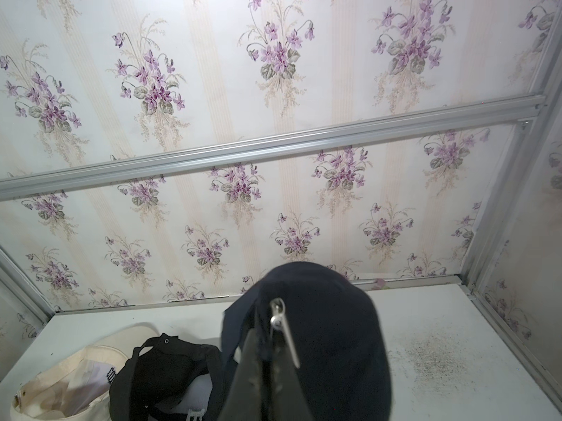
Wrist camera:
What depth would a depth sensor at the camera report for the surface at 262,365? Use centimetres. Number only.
7.6
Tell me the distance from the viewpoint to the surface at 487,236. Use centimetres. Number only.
58.0
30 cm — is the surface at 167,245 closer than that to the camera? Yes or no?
No.
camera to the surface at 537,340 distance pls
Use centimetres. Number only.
52.2
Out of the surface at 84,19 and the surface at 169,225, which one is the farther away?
surface at 169,225
